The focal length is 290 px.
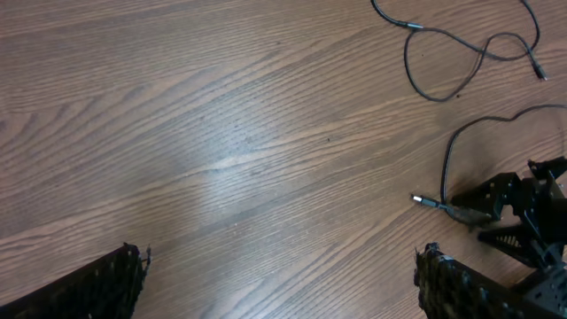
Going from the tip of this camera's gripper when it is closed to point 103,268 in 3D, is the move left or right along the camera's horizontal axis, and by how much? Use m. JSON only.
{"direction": "left", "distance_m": 0.047}

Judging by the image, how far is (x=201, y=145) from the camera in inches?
14.48

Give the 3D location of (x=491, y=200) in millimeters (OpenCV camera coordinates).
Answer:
(273, 54, 377)

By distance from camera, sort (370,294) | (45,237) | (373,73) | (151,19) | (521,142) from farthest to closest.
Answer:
(521,142) → (373,73) → (370,294) → (151,19) → (45,237)

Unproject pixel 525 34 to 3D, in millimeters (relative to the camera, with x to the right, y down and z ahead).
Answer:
(465, -242, 549)

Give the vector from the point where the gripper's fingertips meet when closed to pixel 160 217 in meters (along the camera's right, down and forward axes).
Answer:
(-0.149, 0.036, 0.252)

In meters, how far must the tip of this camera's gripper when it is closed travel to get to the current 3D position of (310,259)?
0.318

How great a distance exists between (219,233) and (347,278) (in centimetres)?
19.2

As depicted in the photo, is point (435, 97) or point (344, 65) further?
point (435, 97)

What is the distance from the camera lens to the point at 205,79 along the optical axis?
37.6cm

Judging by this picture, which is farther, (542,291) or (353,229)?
(542,291)

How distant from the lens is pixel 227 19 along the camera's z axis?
1.285ft

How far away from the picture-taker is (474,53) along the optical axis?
1.667 ft

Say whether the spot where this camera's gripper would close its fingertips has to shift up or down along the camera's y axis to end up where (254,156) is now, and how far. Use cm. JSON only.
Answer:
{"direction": "up", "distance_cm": 3.9}

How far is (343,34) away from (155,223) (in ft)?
1.233

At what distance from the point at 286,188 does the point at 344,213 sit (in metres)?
0.093

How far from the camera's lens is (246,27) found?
398mm

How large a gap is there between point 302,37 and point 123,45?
0.781 feet

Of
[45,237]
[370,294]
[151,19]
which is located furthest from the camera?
[370,294]

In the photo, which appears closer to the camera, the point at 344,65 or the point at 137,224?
the point at 137,224

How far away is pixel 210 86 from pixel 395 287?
0.391 metres

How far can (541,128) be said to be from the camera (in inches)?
21.17

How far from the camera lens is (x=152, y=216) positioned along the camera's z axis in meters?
0.345

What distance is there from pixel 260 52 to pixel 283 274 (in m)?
0.303

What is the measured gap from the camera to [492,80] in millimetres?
514

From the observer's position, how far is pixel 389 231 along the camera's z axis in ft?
1.412

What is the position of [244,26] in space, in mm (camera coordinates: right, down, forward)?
(-55, -185, 398)
